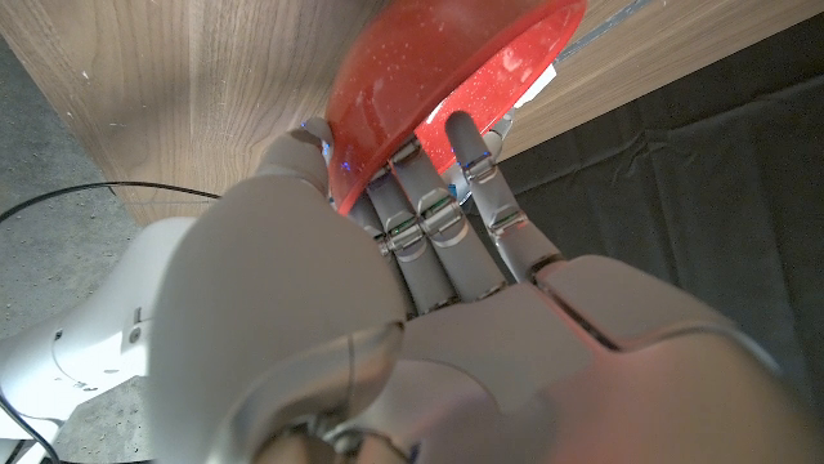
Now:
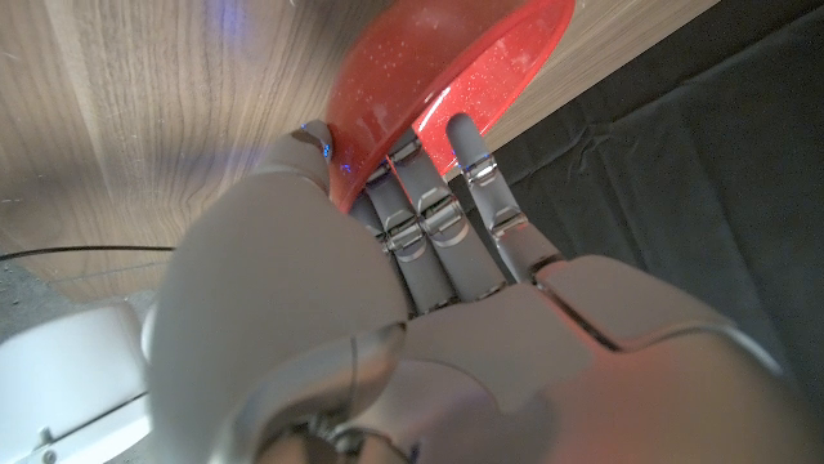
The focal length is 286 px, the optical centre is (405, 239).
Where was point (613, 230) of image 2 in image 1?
[651, 240]
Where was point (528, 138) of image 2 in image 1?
[578, 134]
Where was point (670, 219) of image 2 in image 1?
[715, 238]
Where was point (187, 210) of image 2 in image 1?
[248, 156]
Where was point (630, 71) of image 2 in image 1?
[702, 78]
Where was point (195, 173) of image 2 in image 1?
[263, 123]
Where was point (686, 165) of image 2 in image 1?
[745, 185]
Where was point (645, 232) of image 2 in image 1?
[685, 247]
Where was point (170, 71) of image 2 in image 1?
[267, 26]
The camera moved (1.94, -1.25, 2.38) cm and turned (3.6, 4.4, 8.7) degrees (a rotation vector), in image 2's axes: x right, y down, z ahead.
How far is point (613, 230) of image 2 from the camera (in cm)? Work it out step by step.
Same point in image 1: (651, 240)
Lens distortion: small
Without the rotation = (651, 240) rotated by (-3.6, -4.4, -8.7) degrees = (614, 224)
Shift in y = 224 − 230 = -6 px, too small to triangulate
Depth by eye ≈ 48.5 cm
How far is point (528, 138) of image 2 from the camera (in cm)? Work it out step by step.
Same point in image 1: (578, 134)
Lens distortion: small, but non-square pixels can throw off triangulation
Depth by eye ≈ 56.8 cm
